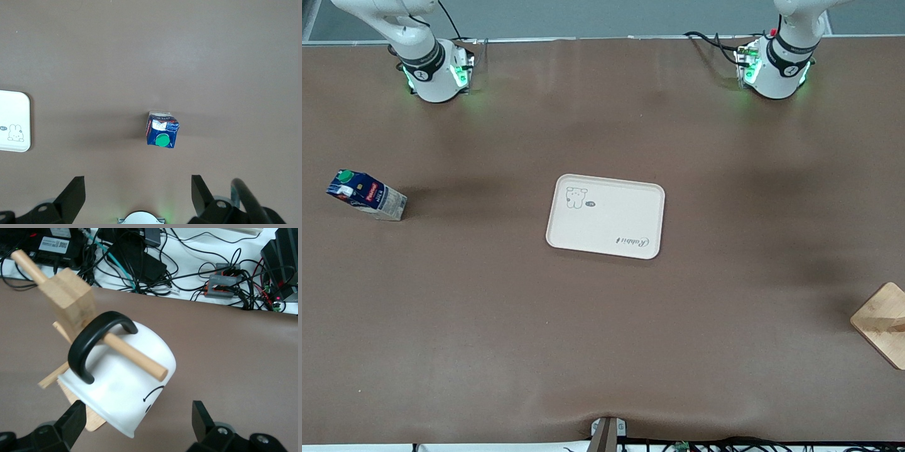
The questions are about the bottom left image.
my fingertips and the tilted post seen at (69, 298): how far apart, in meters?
About 0.110 meters.
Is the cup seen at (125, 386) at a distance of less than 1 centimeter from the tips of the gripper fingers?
No.
